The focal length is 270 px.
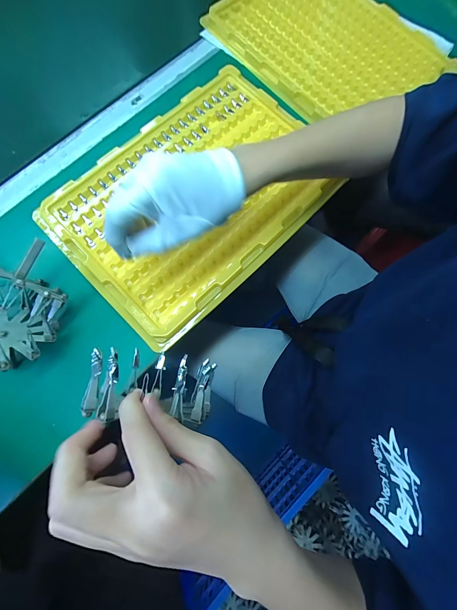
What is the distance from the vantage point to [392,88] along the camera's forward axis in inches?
17.22

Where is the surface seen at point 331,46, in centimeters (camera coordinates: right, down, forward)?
(16.9, -42.3, 44.6)

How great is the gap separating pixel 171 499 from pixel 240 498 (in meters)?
0.04

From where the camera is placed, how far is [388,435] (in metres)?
0.23

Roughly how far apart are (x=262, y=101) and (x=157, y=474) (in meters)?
0.48

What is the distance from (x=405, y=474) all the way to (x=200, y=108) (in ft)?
1.63

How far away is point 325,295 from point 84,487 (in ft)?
1.54

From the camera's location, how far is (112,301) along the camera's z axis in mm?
339

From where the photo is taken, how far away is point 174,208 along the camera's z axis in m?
0.22

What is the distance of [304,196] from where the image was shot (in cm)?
37.5

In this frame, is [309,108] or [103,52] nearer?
[309,108]

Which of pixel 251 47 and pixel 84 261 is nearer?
pixel 84 261

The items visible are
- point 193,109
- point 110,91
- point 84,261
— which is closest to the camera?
point 84,261

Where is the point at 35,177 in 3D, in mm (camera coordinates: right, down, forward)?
(-272, -180, 384)

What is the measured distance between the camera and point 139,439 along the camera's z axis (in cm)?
15.7

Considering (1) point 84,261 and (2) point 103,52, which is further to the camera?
(2) point 103,52

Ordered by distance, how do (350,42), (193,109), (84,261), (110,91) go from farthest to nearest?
(110,91), (350,42), (193,109), (84,261)

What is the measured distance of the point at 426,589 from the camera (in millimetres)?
175

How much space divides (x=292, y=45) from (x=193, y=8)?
2.094 ft

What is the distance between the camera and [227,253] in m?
0.36

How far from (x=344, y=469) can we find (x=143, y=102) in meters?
0.58

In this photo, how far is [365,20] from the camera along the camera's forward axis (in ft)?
1.50

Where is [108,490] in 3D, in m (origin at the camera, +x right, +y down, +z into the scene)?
(-0.064, 0.099, 0.146)
